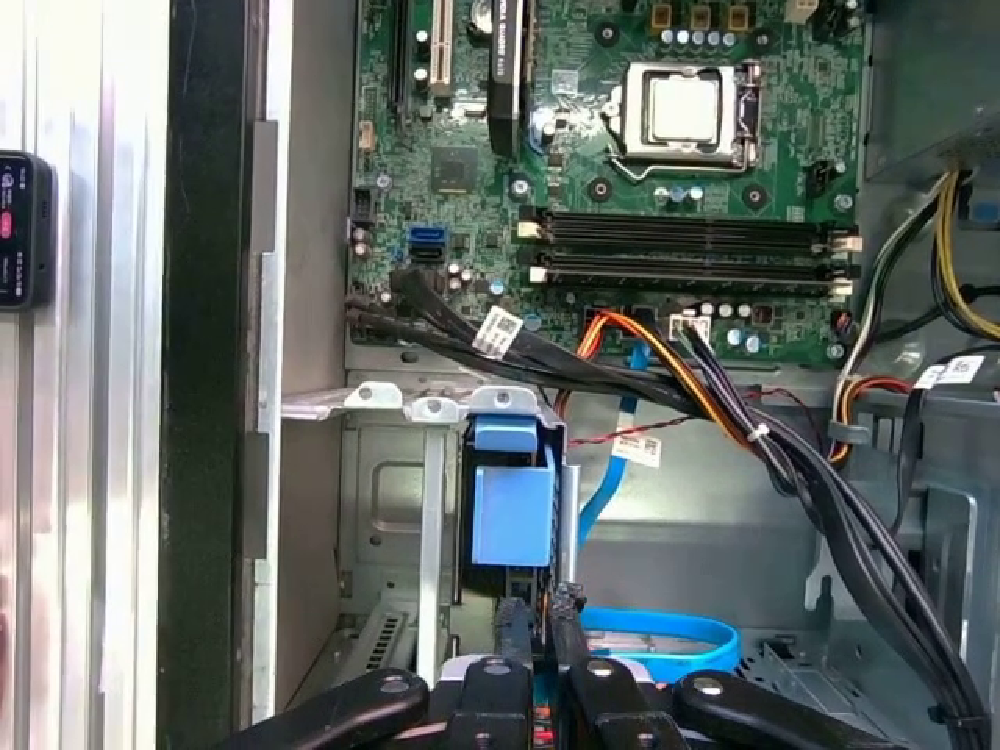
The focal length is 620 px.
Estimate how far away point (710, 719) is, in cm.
10.4
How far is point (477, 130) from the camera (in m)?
0.297
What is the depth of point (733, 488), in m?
0.322
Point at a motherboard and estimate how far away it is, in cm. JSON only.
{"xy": [644, 160], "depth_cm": 29.6}
